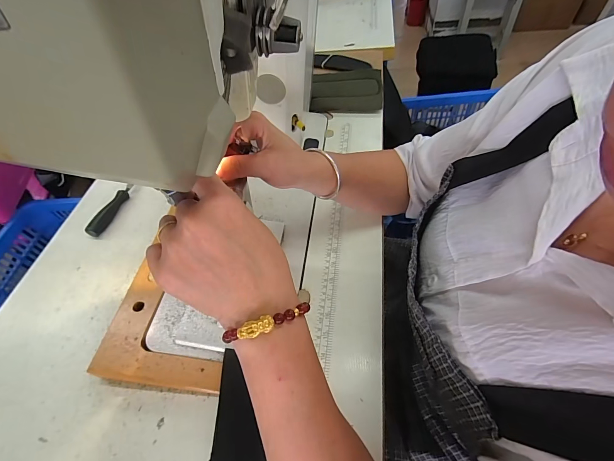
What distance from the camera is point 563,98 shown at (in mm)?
244

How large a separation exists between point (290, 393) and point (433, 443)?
0.335 m

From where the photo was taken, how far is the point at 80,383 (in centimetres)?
38.3

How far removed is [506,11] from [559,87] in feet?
7.976

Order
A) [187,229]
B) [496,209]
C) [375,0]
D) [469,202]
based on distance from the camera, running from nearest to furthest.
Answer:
[187,229] < [496,209] < [469,202] < [375,0]

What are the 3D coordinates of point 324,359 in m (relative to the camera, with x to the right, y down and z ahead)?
(0.022, 0.154, 0.373)

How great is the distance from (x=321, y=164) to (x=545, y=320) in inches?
9.45

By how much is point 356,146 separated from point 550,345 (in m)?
0.471

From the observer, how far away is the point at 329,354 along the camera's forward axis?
376 millimetres

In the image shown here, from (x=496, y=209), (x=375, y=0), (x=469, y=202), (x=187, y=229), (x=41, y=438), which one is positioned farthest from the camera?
(x=375, y=0)

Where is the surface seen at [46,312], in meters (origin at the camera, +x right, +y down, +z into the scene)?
(-0.373, 0.118, 0.445)

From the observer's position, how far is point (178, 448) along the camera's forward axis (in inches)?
13.00

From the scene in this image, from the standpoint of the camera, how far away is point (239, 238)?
0.210m

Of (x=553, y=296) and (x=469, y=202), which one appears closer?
(x=553, y=296)

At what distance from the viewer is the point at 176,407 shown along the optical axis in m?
0.357

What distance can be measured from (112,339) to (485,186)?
456 mm

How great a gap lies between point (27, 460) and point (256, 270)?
1.209 ft

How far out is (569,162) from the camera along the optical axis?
22.0cm

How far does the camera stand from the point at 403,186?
1.451 feet

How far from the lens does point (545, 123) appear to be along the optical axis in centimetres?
24.9

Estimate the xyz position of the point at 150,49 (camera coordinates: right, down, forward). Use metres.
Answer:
(-0.052, -0.060, 0.102)

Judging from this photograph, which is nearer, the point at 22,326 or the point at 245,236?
the point at 245,236

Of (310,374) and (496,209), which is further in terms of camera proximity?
(496,209)
